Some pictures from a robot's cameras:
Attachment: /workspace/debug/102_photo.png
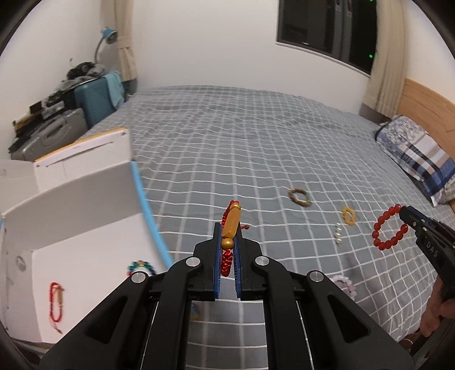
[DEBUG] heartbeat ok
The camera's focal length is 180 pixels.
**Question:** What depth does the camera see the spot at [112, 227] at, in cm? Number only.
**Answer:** 28.1

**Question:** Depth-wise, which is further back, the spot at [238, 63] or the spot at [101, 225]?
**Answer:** spot at [238, 63]

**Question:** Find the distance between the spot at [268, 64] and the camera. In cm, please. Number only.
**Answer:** 91.0

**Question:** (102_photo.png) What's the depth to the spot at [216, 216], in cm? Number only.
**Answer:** 32.8

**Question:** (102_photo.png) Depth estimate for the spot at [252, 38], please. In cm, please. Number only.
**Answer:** 79.6

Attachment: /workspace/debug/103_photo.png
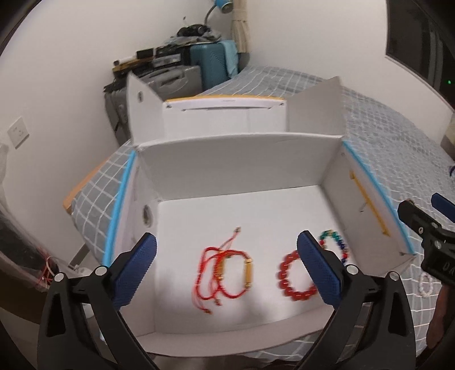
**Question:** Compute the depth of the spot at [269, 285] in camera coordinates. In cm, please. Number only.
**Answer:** 21.0

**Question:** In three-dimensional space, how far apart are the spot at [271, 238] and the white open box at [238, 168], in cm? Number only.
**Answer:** 12.1

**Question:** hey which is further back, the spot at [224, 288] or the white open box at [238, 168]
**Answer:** white open box at [238, 168]

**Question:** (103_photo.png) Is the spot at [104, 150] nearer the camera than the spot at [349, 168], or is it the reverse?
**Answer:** spot at [349, 168]

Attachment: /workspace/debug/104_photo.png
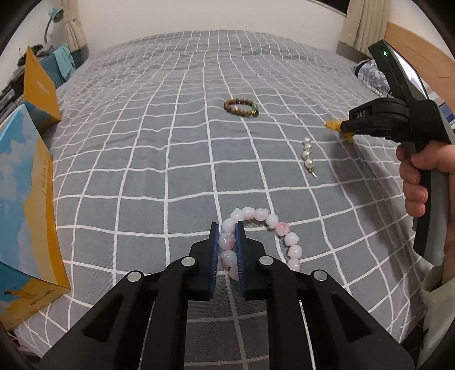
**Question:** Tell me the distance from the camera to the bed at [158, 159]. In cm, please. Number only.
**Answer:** 18.6

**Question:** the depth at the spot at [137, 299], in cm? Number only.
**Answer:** 5.3

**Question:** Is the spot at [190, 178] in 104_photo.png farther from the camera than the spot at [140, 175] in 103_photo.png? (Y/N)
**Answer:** N

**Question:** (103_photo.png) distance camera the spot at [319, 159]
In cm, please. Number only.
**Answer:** 27.9

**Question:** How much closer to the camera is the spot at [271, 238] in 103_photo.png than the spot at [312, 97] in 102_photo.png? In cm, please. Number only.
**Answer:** 75.9

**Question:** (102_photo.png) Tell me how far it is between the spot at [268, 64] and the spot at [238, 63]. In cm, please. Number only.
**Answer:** 19.3

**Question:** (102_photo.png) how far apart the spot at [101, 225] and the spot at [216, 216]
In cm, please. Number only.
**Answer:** 23.4

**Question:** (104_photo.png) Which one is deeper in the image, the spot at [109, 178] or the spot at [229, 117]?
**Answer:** spot at [229, 117]

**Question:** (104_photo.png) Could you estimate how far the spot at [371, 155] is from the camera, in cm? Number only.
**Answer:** 22.2

